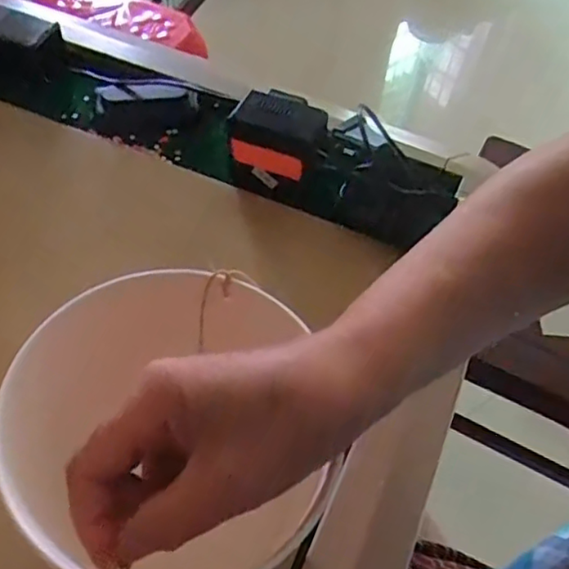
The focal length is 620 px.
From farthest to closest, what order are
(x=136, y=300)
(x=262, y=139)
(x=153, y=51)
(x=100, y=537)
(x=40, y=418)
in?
(x=153, y=51)
(x=262, y=139)
(x=136, y=300)
(x=40, y=418)
(x=100, y=537)

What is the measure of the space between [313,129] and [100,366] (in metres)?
0.297

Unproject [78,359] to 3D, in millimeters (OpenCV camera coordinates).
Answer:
(-105, 38, 309)

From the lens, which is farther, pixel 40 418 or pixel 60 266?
pixel 60 266

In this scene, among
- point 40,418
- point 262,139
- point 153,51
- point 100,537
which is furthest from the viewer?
point 153,51

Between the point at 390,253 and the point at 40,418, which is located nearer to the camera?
the point at 40,418

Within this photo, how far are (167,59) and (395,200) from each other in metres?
0.317

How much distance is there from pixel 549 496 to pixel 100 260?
84.9 centimetres

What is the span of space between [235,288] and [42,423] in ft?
0.396

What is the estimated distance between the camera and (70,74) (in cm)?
60.5

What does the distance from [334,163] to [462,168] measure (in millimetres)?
141

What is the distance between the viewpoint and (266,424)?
9.32 inches

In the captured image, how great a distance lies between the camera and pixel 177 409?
23.3cm

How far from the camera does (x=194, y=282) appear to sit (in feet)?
1.100

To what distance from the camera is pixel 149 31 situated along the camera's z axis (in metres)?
1.002

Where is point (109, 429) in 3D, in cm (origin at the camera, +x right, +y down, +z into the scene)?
(-6.8, 5.6, 23.4)

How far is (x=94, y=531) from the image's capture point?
9.36 inches

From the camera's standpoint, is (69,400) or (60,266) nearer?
(69,400)

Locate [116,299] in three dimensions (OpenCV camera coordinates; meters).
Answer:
(-0.090, 0.008, 0.324)

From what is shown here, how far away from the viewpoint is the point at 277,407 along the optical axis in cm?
23.8

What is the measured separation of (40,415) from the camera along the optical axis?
29.1 cm

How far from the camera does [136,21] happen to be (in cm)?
101.4

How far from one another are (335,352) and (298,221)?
30.8 centimetres
